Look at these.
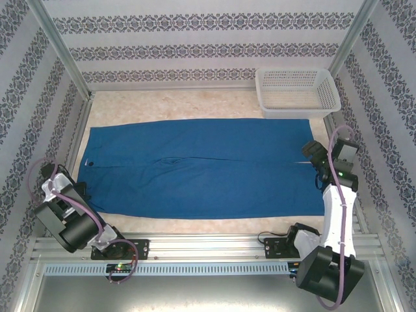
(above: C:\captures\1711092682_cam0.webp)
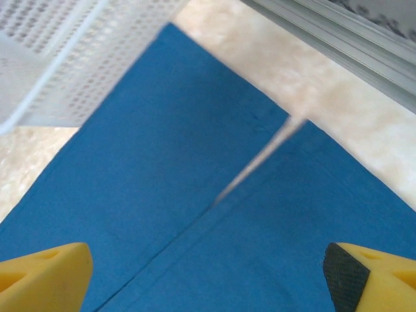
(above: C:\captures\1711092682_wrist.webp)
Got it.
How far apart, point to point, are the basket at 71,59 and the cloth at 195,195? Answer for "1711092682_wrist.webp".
~198 mm
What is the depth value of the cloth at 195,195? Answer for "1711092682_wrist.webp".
~275 mm
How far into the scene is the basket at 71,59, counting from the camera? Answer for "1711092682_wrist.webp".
~273 mm
